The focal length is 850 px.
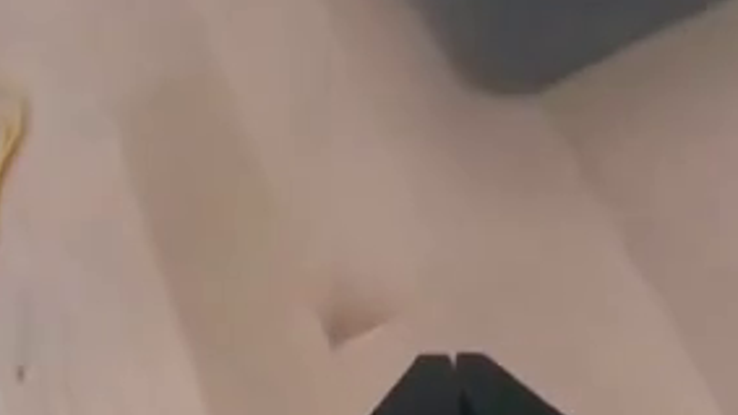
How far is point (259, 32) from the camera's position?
0.323 metres

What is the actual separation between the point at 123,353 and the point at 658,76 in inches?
7.80

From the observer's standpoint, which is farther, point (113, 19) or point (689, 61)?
point (113, 19)

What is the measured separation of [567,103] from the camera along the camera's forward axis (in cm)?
27.3

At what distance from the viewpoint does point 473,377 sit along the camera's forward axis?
0.328ft

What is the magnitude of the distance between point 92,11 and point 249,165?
4.35 inches

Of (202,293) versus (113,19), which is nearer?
(202,293)

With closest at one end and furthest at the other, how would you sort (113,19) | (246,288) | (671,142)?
(671,142)
(246,288)
(113,19)

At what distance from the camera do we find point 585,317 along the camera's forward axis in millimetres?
245

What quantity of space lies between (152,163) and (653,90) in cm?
17.7

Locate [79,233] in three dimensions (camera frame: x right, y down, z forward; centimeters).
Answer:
(-10.7, 1.0, 31.4)

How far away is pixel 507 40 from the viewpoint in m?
0.236

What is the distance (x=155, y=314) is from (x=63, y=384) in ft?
0.134

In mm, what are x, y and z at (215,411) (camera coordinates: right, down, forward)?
(-50, 66, 270)

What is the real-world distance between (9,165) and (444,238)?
7.20 inches

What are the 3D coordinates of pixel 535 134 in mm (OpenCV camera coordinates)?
(53, -23, 273)

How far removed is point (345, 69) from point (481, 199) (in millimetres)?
73

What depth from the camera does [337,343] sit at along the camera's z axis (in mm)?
266

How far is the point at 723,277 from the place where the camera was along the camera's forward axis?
23.8 centimetres

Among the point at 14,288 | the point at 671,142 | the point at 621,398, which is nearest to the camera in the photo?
the point at 621,398

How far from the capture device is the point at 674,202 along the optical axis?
0.822 feet

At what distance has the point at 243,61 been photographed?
12.60 inches
